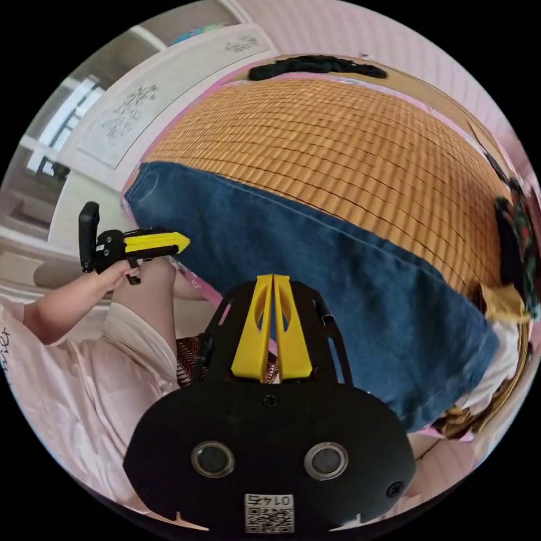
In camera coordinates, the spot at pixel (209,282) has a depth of thirty centimetres.
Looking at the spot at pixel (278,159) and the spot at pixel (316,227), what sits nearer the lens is the spot at pixel (316,227).
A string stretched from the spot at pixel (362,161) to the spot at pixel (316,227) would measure nineteen centimetres.
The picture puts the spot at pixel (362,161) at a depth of twenty-four centimetres.
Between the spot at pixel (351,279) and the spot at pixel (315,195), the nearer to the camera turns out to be the spot at pixel (351,279).
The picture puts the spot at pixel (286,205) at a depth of twenty-five centimetres.
